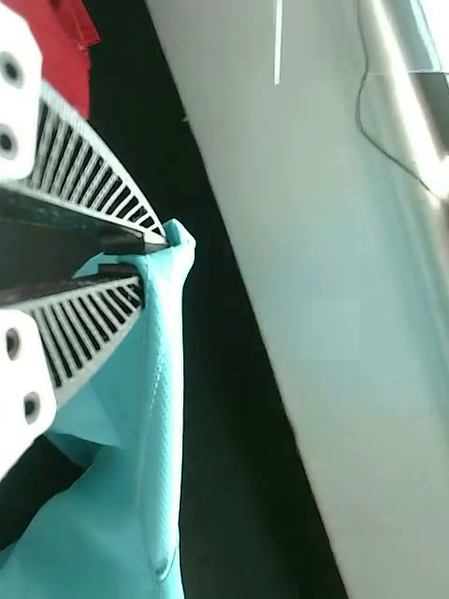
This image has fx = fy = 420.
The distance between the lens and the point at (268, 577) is 47.6 centimetres.
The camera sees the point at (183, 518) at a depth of 44.2 centimetres.
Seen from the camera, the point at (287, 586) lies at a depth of 48.8 centimetres.
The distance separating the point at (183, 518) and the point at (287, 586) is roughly 16.0 centimetres.
